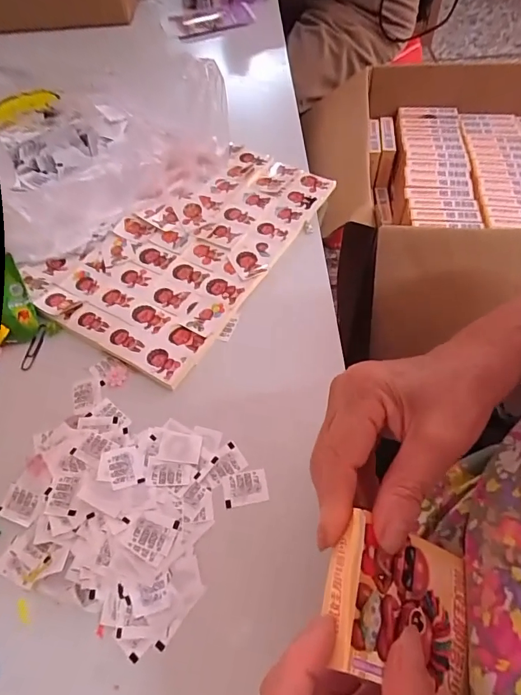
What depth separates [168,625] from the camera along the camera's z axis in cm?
27.0

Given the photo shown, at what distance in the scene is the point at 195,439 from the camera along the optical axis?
1.096ft

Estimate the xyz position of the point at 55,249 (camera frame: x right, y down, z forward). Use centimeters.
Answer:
(-20.0, -9.6, 42.0)

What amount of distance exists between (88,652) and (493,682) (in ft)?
0.737

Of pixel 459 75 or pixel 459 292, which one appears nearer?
pixel 459 292

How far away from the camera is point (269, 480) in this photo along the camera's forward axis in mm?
317

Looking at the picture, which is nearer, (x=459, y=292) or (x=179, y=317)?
(x=179, y=317)

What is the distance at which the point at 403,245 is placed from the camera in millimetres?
476

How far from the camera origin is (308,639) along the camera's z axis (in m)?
0.178

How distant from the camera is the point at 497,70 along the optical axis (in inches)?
25.43

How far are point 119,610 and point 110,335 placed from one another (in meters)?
0.210

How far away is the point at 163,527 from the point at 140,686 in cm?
8.8

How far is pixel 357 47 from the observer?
895 mm

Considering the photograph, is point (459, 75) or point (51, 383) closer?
point (51, 383)

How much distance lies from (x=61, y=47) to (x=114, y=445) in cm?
79.0

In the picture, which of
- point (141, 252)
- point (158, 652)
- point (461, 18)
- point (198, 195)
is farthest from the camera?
point (461, 18)

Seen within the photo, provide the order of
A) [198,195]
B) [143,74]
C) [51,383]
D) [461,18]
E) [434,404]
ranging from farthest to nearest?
[461,18] > [143,74] > [198,195] > [51,383] > [434,404]

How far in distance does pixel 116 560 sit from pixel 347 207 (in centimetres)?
67.6

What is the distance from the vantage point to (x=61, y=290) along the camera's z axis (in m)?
0.406

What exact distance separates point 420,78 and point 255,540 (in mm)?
691

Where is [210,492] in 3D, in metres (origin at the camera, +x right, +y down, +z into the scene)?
(-0.036, 0.105, 0.312)

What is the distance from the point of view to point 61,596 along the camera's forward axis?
280mm

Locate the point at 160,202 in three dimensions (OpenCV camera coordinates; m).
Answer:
(-0.107, -0.155, 0.464)
